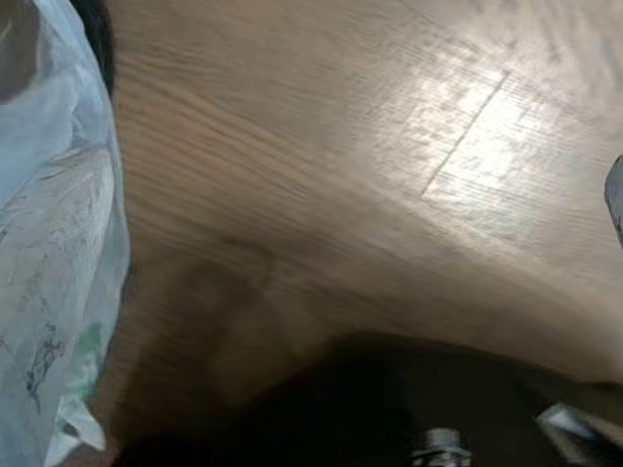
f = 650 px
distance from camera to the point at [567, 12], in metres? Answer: roughly 0.522 m
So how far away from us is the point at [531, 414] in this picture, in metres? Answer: roughly 0.615 m
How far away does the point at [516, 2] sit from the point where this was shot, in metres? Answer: roughly 0.505 m
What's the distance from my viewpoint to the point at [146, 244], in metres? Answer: roughly 0.531 m
